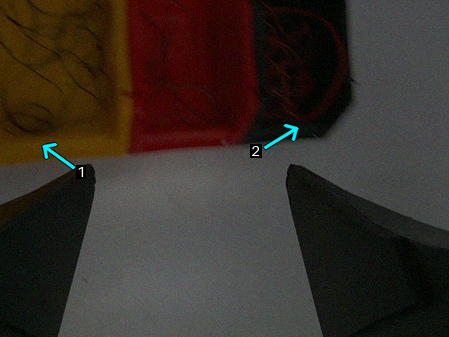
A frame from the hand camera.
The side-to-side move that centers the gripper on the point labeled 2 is 12 cm right.
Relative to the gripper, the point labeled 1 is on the left.
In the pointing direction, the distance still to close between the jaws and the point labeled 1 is 10 cm.
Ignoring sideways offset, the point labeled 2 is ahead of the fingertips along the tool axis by 17 cm.
